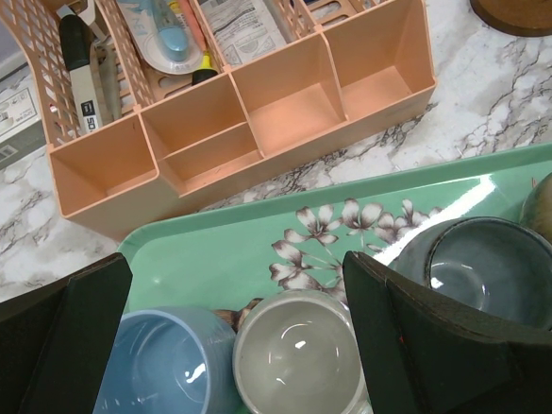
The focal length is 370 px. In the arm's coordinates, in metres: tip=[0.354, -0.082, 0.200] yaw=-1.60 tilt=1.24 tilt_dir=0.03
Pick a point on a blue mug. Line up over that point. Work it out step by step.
Blue mug: at (167, 385)
Spot straight below the gripper: (268, 296)
Error right in the picture ≈ -0.097 m
Error up in the picture ≈ -0.060 m
Picture right, in the arm's axes = (cos(yaw), sin(yaw)) = (cos(-1.60), sin(-1.60)) = (-0.029, -1.000)
Picture up, in the arm's axes = (-sin(yaw), cos(yaw)) = (1.000, -0.029)
Move = error right × picture right + error up × picture up = -0.097 × (-0.029, -1.000) + (-0.060) × (1.000, -0.029) = (-0.057, 0.099) m
Target = tip + move = (0.354, -0.082) + (-0.057, 0.099) = (0.297, 0.017) m
Distance to move = √((-0.057)² + 0.099²) = 0.114 m
Lined up to begin with (within 0.02 m)? 0.114 ≥ 0.02, so no
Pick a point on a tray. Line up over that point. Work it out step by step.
Tray: at (217, 259)
Spot straight below the gripper: (268, 296)
Error right in the picture ≈ -0.055 m
Error up in the picture ≈ 0.045 m
Picture right, in the arm's axes = (cos(yaw), sin(yaw)) = (cos(-1.60), sin(-1.60)) = (-0.029, -1.000)
Picture up, in the arm's axes = (-sin(yaw), cos(yaw)) = (1.000, -0.029)
Move = error right × picture right + error up × picture up = -0.055 × (-0.029, -1.000) + 0.045 × (1.000, -0.029) = (0.047, 0.054) m
Target = tip + move = (0.354, -0.082) + (0.047, 0.054) = (0.401, -0.028) m
Distance to move = √(0.047² + 0.054²) = 0.072 m
Lined up to begin with (within 0.02 m)? 0.072 ≥ 0.02, so no
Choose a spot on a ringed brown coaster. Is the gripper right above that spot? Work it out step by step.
Ringed brown coaster: at (517, 8)
Spot straight below the gripper: (268, 296)
Error right in the picture ≈ 0.246 m
Error up in the picture ≈ 0.278 m
Picture right, in the arm's axes = (cos(yaw), sin(yaw)) = (cos(-1.60), sin(-1.60)) = (-0.029, -1.000)
Picture up, in the arm's axes = (-sin(yaw), cos(yaw)) = (1.000, -0.029)
Move = error right × picture right + error up × picture up = 0.246 × (-0.029, -1.000) + 0.278 × (1.000, -0.029) = (0.271, -0.254) m
Target = tip + move = (0.354, -0.082) + (0.271, -0.254) = (0.625, -0.336) m
Distance to move = √(0.271² + (-0.254)²) = 0.371 m
Lined up (within 0.02 m)? 0.371 ≥ 0.02, so no
